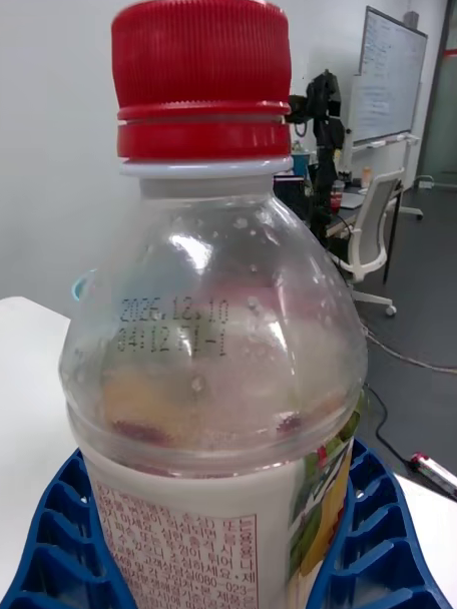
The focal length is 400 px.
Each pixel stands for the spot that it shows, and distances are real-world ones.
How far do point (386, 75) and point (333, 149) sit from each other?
10.173 ft

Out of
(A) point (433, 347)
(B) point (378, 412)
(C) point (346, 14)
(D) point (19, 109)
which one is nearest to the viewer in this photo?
(D) point (19, 109)

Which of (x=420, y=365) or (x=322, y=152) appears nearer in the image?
(x=322, y=152)

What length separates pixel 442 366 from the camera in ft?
6.709

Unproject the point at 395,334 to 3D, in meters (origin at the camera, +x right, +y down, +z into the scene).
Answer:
(0.989, 0.175, 2.349)

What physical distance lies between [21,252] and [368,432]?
5.222 ft

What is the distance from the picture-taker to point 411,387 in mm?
1907

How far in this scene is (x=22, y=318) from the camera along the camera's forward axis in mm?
899

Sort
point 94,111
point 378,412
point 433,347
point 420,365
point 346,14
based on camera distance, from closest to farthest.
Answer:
point 94,111, point 378,412, point 420,365, point 433,347, point 346,14

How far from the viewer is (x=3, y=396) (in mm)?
648

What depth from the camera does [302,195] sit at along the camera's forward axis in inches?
76.70

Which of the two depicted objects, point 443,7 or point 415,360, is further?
point 443,7

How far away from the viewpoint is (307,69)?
2.850 metres

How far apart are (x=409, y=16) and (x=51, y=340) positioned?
4985 millimetres

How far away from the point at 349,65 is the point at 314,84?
3154mm

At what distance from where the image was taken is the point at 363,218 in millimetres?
2118

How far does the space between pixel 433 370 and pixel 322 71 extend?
2388 mm

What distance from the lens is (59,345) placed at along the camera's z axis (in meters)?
0.795

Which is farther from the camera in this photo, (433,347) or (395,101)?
(395,101)

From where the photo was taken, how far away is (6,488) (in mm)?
487

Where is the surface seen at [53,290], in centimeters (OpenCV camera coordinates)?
(-75.9, -5.9, 168.6)

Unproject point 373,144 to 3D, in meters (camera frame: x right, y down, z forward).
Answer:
(1.244, -1.375, 3.394)

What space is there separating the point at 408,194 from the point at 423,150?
2.778 ft
